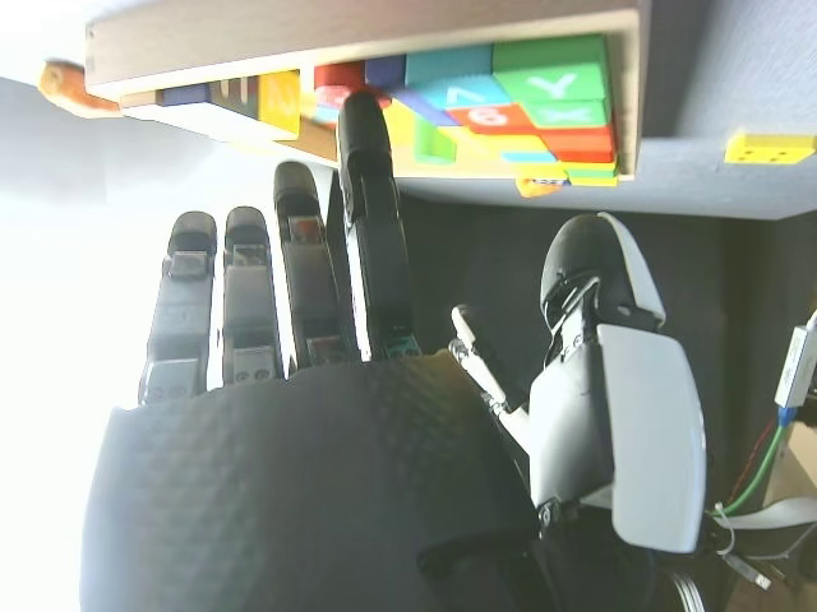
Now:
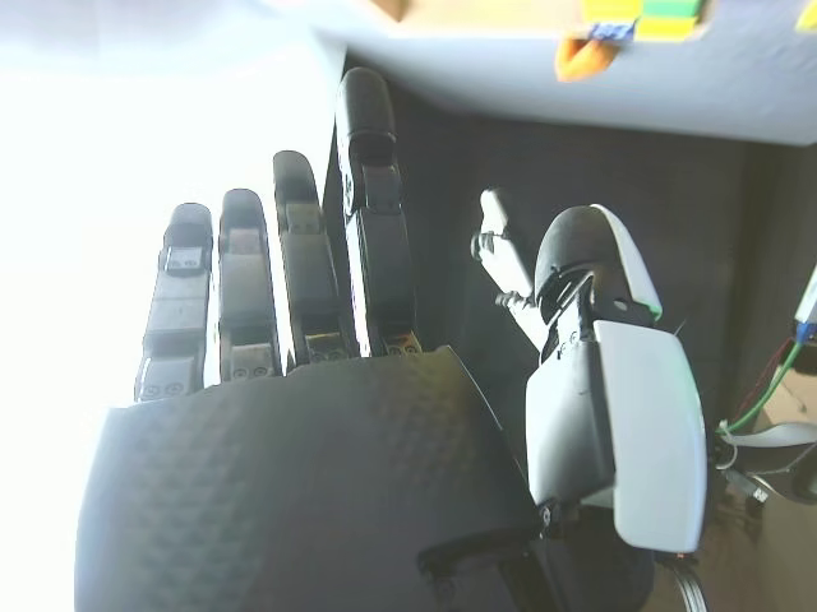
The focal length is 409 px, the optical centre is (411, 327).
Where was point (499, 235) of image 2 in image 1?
[469, 348]
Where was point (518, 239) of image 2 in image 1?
[487, 353]
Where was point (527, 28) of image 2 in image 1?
[480, 174]
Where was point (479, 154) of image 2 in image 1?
[468, 242]
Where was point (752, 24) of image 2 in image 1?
[684, 154]
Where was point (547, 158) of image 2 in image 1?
[532, 241]
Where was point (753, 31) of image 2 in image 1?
[687, 158]
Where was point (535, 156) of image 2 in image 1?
[521, 239]
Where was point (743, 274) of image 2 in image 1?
[740, 336]
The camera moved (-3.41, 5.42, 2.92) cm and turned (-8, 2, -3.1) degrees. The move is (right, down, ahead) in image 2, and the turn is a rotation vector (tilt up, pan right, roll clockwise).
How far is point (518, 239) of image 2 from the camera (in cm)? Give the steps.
In image 1: (487, 353)
Lens distortion: small
Without the rotation = (487, 353) rotated by (8, -2, 3.1) degrees = (472, 300)
Disparity in y = 300 - 239 = 61 px
Pixels from centre = 300 - 327 = -27 px
Depth = (focal length * move down - pixels from centre * move ahead) / disparity = (409 * 5.42 - (-27) * 2.92) / 61 = (2216.78 - (-78.84)) / 61 = 2295.62 / 61 = 37.6 cm
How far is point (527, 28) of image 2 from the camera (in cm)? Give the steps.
In image 1: (480, 174)
Lens distortion: too large to triangulate
Depth by eye ≈ 30.7 cm
